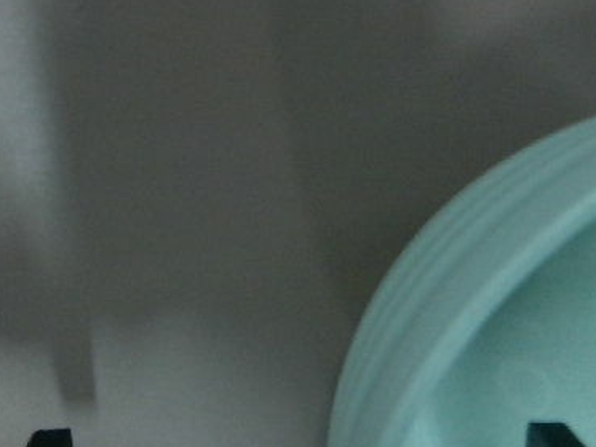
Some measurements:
distance camera to the spot at pixel [577, 139]: 167 millimetres
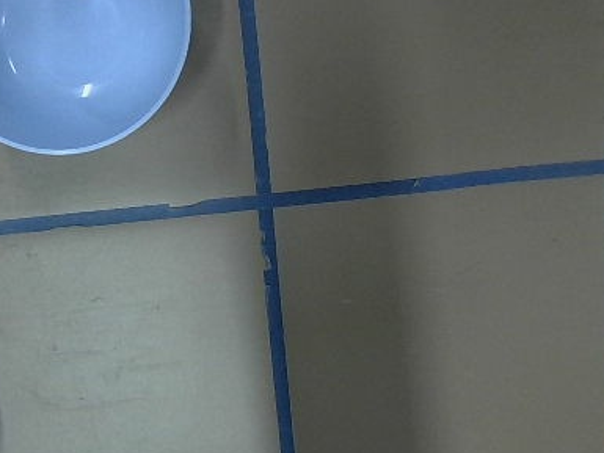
distance camera to the spot at pixel [52, 217]: 470 millimetres
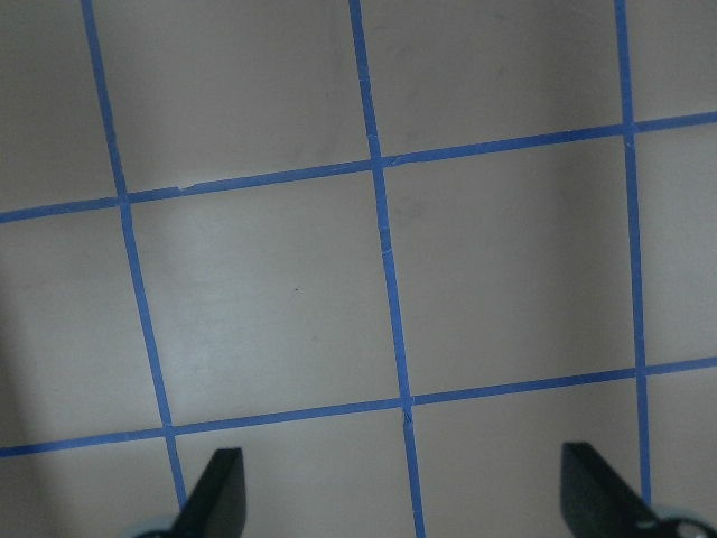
distance camera to the spot at pixel [491, 295]: 512 millimetres
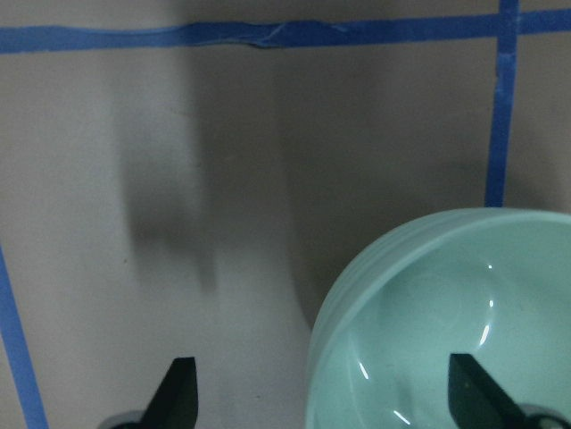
distance camera to the spot at pixel [202, 98]: 173 millimetres
